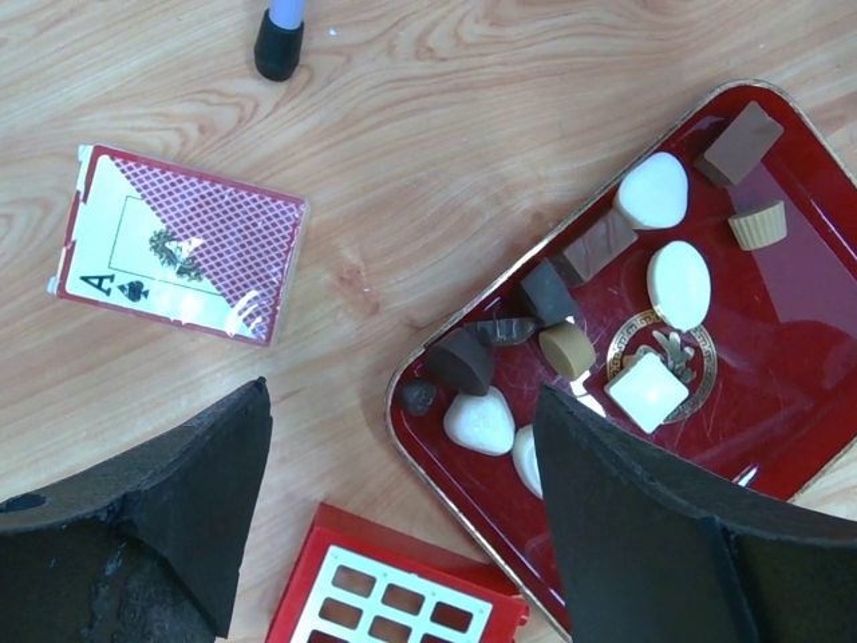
**Question:** Which way should the camera turn, right or left, for the red tray at [820, 338] to leave the frame before whatever is at the centre of the current view does?
(a) left
(b) right
**Answer:** a

**Question:** When adding a border on one side to centre the red tray at [820, 338], which side is left without a border, right or left?
(a) right
(b) left
**Answer:** b

**Question:** Suppose a robot drags the playing card at [181, 235] a little to the left. Relative to the image, is that away from the centre or toward the centre?
(a) away from the centre
(b) toward the centre
**Answer:** a

